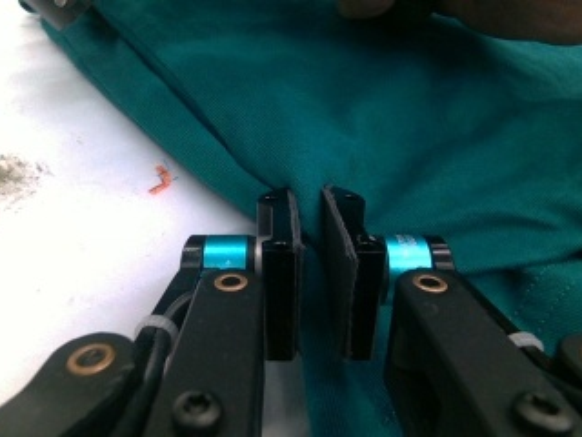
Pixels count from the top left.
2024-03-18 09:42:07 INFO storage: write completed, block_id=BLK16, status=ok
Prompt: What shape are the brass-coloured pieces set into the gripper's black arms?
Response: Round rings

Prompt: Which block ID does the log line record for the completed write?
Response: The log line records the block ID as BLK16.

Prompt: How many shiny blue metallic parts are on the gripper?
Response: Two

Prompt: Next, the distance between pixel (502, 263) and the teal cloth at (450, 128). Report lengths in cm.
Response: Approx. 5.2 cm

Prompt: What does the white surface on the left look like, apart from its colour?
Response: It is mostly plain, with a dark speckled smudge near the left edge and a small reddish-orange mark.

